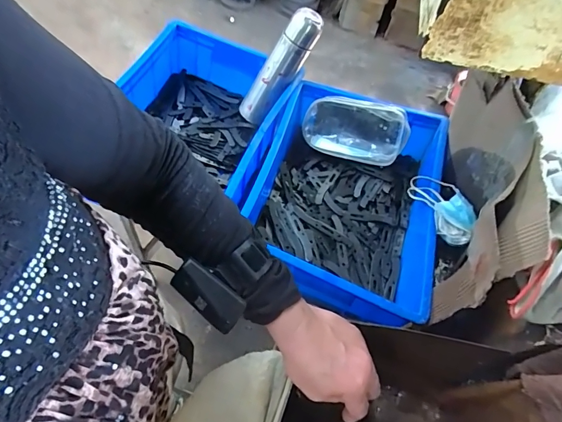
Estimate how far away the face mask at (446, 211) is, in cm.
62.3
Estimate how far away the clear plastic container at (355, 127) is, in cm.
78.0
